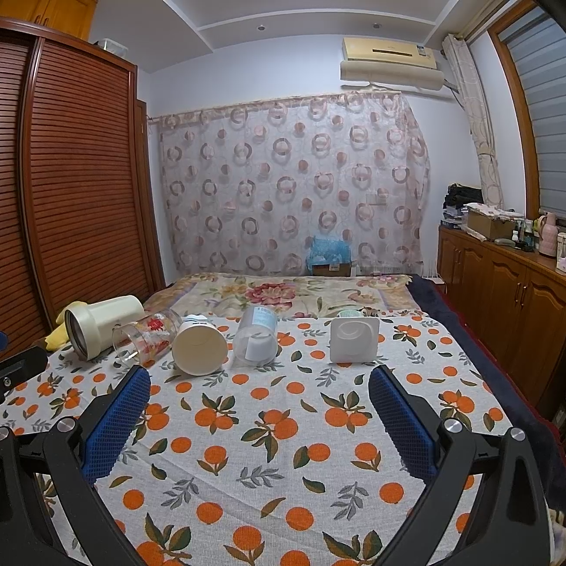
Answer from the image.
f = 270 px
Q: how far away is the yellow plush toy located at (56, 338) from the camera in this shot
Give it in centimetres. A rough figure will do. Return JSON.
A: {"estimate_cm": 55}
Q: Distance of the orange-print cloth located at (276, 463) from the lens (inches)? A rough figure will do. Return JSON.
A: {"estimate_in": 8}
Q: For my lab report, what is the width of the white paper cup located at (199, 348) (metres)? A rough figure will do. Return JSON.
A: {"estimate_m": 0.07}
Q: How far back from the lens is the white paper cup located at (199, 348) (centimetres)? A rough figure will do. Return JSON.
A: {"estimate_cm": 32}
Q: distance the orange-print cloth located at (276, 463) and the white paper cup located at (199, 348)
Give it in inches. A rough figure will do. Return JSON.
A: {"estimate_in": 7}
